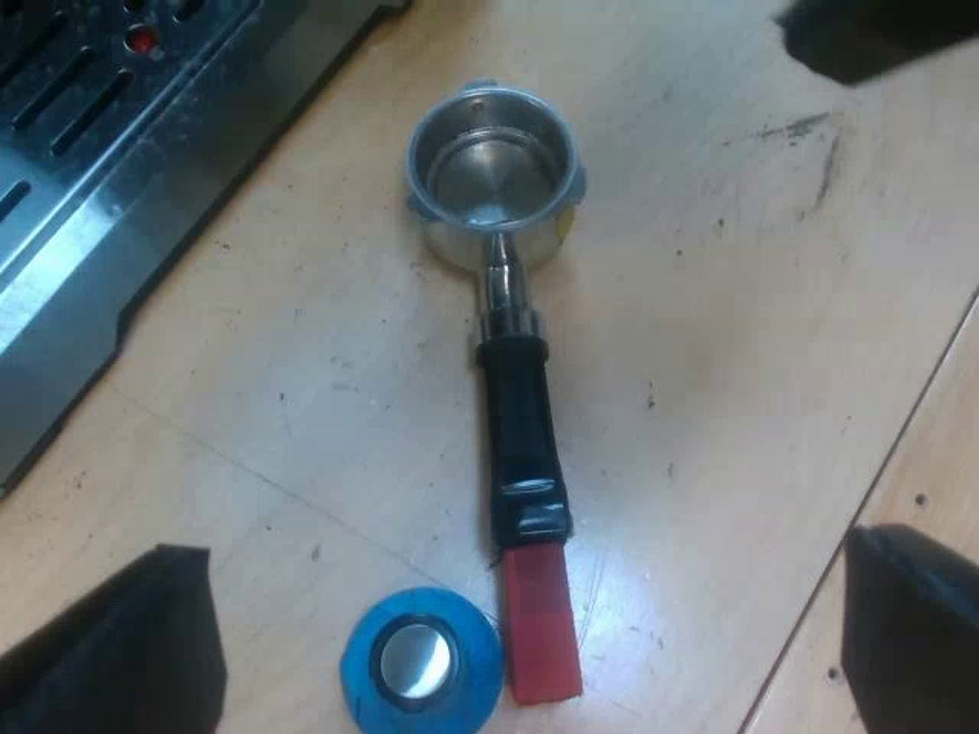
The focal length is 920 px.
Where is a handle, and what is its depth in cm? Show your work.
Position in the image: (528, 493)
Endpoints: (511, 335), (534, 542)
Apparent size = √((534 − 511)² + (542 − 335)²) = 208 px
Real size ≈ 7.1 cm
Depth = focal length × real size ÷ apparent size = 920 × 7.1 ÷ 208 = 31.4 cm
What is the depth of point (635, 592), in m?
0.316
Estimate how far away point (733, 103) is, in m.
0.380
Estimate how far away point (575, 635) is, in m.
0.290
